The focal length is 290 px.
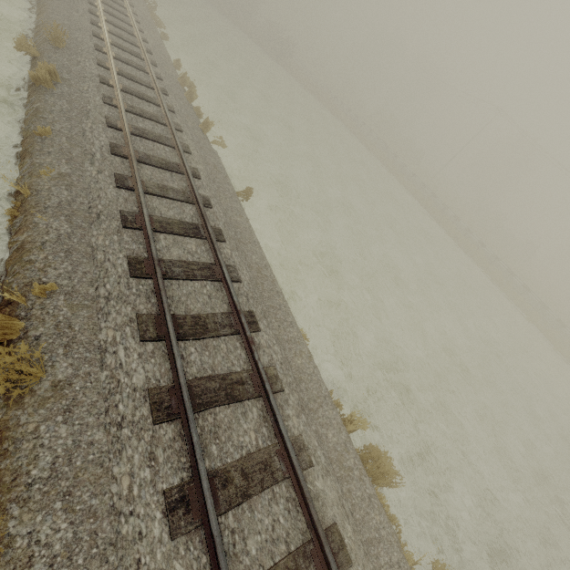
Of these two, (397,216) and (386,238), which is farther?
(397,216)

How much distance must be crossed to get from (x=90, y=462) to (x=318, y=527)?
3384 mm

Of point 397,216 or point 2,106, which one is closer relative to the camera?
point 2,106

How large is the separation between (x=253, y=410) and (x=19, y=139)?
8.97 meters

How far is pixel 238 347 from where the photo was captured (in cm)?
601

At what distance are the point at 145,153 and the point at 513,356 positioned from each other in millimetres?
21875

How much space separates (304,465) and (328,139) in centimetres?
3045

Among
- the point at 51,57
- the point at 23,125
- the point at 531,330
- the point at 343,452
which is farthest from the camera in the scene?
the point at 531,330

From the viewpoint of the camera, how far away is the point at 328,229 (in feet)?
51.3

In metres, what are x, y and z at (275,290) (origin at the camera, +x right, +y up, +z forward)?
(-0.25, -0.15, 8.13)

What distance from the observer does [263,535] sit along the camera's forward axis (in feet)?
13.7

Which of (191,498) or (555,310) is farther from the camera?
(555,310)

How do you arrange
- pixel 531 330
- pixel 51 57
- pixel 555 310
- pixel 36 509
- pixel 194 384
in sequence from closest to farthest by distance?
pixel 36 509, pixel 194 384, pixel 51 57, pixel 531 330, pixel 555 310

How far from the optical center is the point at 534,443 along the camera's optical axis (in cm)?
1203

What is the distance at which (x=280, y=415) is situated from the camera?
527 centimetres

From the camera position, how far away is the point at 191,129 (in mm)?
11748

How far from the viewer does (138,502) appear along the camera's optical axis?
3715 millimetres

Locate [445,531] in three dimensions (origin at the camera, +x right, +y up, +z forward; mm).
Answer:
(3921, -6012, 7065)

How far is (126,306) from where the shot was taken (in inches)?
208

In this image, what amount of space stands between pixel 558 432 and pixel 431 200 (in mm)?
27924

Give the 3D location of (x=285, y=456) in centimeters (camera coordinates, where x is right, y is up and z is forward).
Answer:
(0, -294, 499)

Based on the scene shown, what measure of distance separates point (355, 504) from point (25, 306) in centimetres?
663

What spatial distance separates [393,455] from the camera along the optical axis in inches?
307
